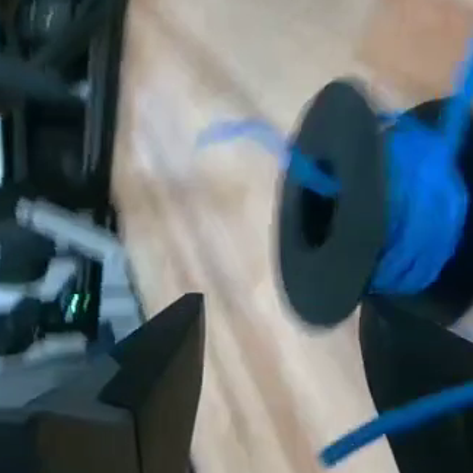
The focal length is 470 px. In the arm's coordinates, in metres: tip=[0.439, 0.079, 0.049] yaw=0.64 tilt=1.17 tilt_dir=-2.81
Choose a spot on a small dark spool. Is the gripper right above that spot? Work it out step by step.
Small dark spool: at (334, 229)
Spot straight below the gripper: (442, 293)
Offset right in the picture ≈ -0.012 m
Offset up in the picture ≈ 0.018 m
Picture right, in the arm's axes = (cos(yaw), sin(yaw)) = (cos(0.64), sin(0.64)) = (0.802, 0.597)
Picture up, in the arm's axes = (-sin(yaw), cos(yaw)) = (-0.597, 0.802)
Move = offset right × picture right + offset up × picture up = -0.012 × (0.802, 0.597) + 0.018 × (-0.597, 0.802) = (-0.020, 0.007) m
Target = tip + move = (0.439, 0.079) + (-0.020, 0.007) = (0.419, 0.086) m
Distance to move = √((-0.020)² + 0.007²) = 0.021 m
Lined up (within 0.02 m)? 0.021 ≥ 0.02, so no
